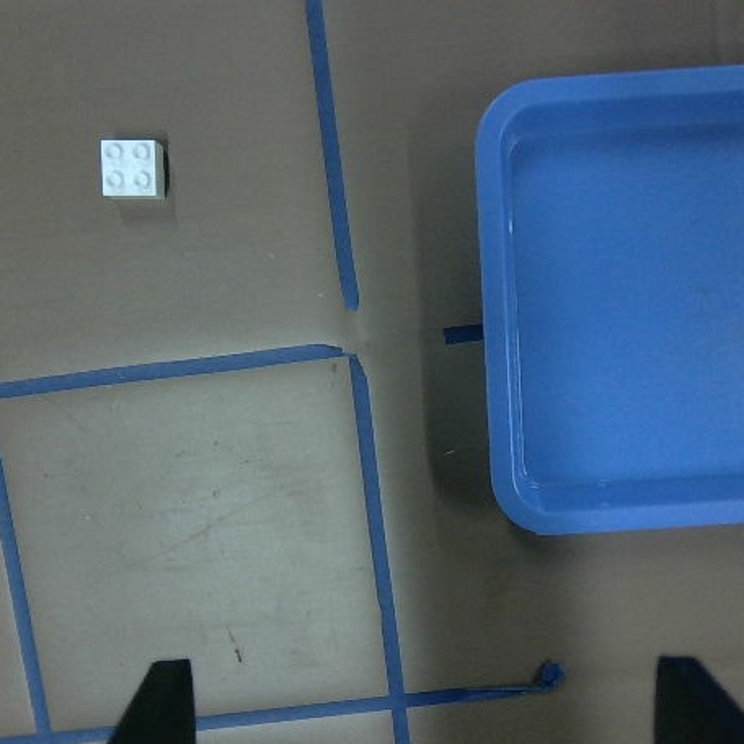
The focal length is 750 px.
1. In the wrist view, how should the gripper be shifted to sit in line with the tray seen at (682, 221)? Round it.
18 centimetres right, 13 centimetres up
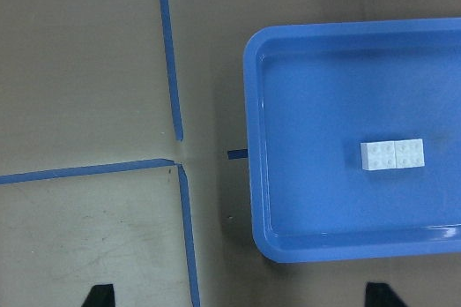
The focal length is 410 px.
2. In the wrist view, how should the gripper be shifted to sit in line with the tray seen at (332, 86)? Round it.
13 centimetres right, 9 centimetres up
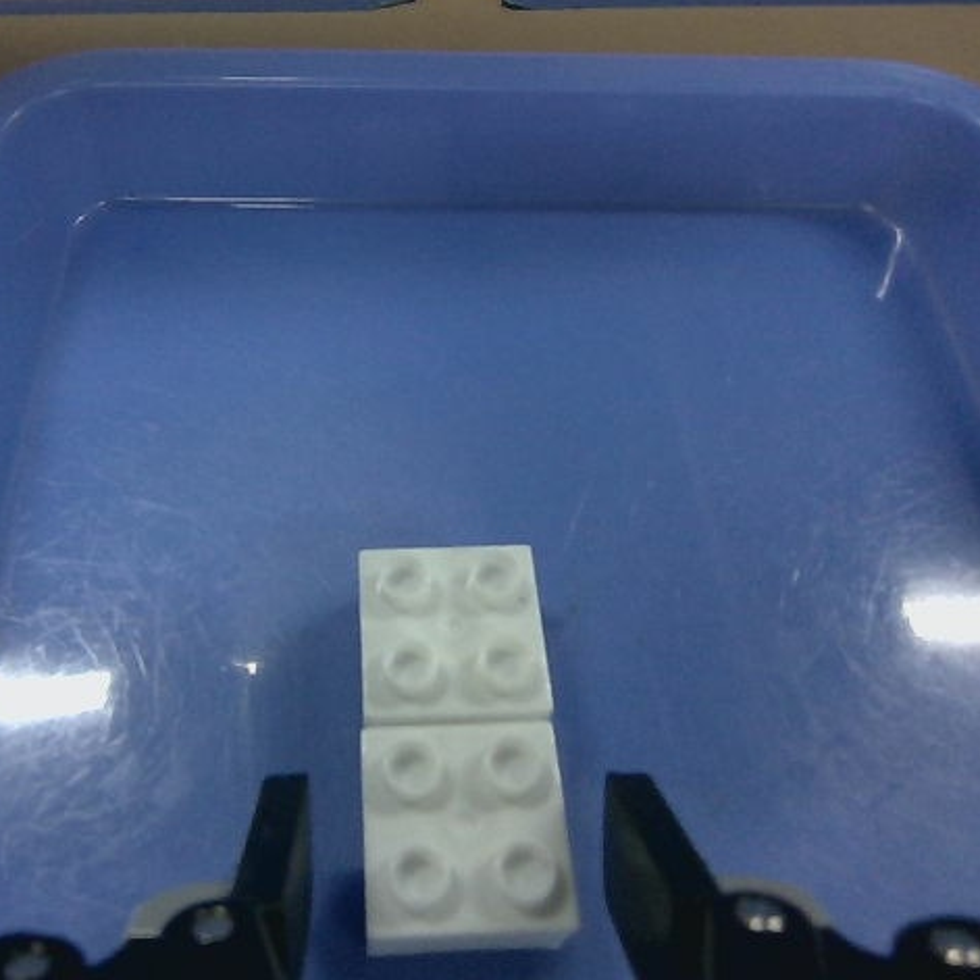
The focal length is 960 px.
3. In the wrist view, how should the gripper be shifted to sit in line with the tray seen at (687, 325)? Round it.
6 centimetres right, 9 centimetres up
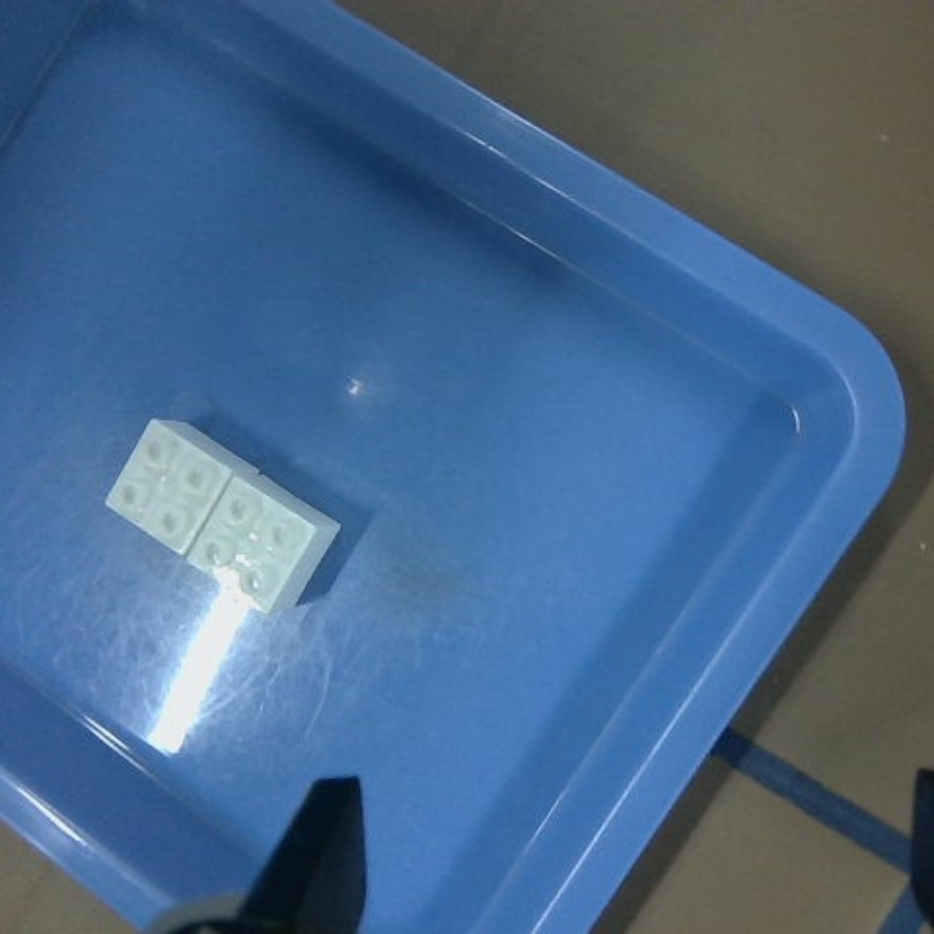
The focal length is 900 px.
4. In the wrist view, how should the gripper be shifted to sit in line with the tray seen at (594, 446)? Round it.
0 centimetres left, 5 centimetres up
